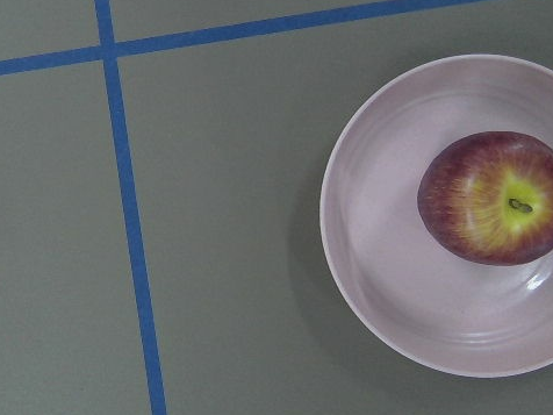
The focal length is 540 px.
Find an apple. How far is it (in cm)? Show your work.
Position in the image: (497, 193)
Opposite edges: (497, 131), (497, 264)
Apparent size = 264 - 131 = 133 px
True size ≈ 7.3 cm
Distance = focal length * true size / apparent size = 540 * 7.3 / 133 = 29.6 cm
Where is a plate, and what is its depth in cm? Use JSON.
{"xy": [464, 317], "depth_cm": 35.5}
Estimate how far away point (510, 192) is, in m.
0.291
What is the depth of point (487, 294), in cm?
35.5
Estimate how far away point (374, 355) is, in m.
0.361
